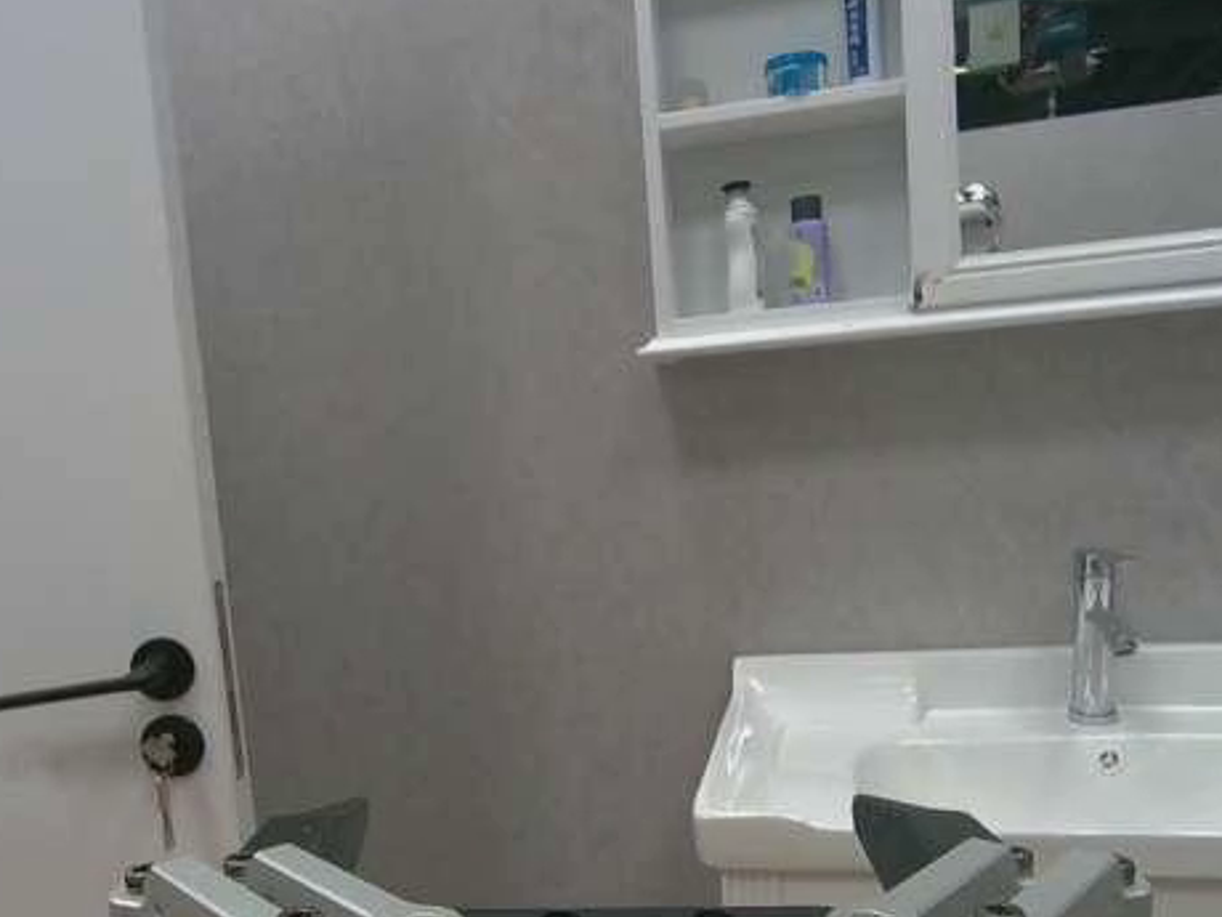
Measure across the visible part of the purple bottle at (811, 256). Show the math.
Physical size ≈ 11.5 cm
Endpoints: (811, 195), (811, 301)
Size in pixels = 301 − 195 = 106 px
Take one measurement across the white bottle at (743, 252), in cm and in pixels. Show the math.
Physical size ≈ 14.2 cm
Endpoints: (740, 181), (746, 309)
Size in pixels = √((746 − 740)² + (309 − 181)²) = 128 px
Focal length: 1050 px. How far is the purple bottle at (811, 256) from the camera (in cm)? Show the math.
Distance = focal length × physical size / size in pixels = 1050 × 11.5 / 106 = 113.9 cm
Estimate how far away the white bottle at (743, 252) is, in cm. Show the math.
Distance = focal length × physical size / size in pixels = 1050 × 14.2 / 128 = 116.5 cm
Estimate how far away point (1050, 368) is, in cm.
116.2
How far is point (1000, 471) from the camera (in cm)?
119.2
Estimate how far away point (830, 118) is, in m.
1.137
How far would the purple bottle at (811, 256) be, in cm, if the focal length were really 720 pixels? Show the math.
Distance = focal length × physical size / size in pixels = 720 × 11.5 / 106 = 78.1 cm
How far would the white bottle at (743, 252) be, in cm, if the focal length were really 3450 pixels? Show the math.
Distance = focal length × physical size / size in pixels = 3450 × 14.2 / 128 = 382.7 cm
